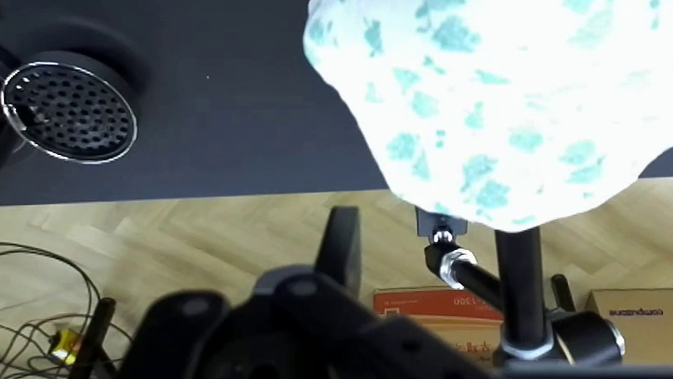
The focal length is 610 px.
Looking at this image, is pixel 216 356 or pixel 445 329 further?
pixel 445 329

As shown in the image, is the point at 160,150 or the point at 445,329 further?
the point at 445,329

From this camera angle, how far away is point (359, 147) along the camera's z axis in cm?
51.8

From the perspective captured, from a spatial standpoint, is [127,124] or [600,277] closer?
[127,124]

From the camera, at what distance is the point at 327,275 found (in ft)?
0.416

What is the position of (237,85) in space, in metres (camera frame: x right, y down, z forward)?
(-0.074, -0.080, 0.478)

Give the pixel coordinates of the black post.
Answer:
[518,268]

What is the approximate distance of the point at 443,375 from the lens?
0.283ft

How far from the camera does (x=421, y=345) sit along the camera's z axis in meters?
0.092

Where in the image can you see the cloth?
[518, 60]

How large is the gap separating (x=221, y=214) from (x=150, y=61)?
54.01 inches

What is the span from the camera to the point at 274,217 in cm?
182.0

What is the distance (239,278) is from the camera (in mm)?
2030

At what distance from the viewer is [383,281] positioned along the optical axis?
77.61 inches

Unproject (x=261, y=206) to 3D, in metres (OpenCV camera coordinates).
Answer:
(-0.210, 0.046, 1.787)

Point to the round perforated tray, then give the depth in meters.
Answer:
[73, 108], 0.469 meters

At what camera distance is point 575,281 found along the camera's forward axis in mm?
1892

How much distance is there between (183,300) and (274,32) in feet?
1.175

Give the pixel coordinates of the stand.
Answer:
(524, 313)

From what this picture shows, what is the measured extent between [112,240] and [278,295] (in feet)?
6.284

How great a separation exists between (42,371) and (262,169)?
221.0cm
